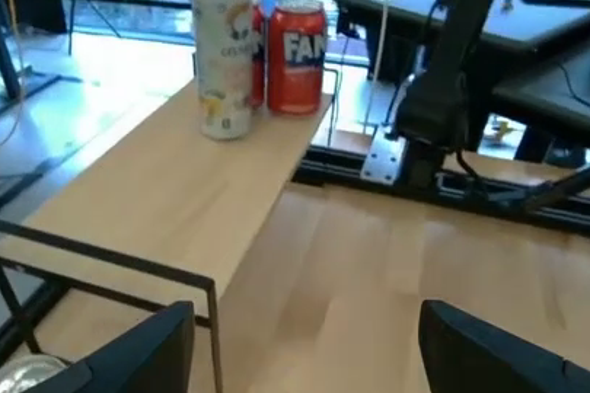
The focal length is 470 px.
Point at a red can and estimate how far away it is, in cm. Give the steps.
Pixel: (296, 56)
Opposite edges: (267, 53), (324, 58)
Span in the image = √((324 - 267)² + (58 - 53)²) = 57 px
Actual span ≈ 6.3 cm
Depth = focal length × actual span / span in the image = 470 × 6.3 / 57 = 51.9 cm
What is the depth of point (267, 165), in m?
0.484
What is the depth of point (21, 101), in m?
2.873
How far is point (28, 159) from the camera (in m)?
2.400
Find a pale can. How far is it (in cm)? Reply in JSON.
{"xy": [223, 56], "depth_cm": 46.0}
